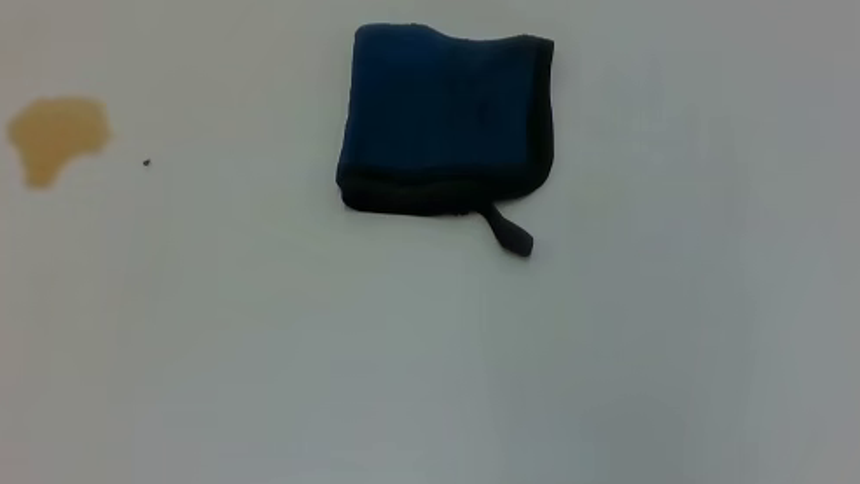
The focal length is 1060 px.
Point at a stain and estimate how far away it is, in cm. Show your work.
Location: (55, 131)
Opposite edges: (21, 158), (99, 102)
Size in pixels = sqrt((99 - 21)^2 + (158 - 102)^2) = 96 px
Actual size ≈ 5.2 cm
Depth = focal length * actual size / size in pixels = 1060 * 5.2 / 96 = 57.4 cm
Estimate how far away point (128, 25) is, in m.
0.620
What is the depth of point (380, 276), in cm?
53.7
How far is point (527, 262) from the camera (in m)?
0.539
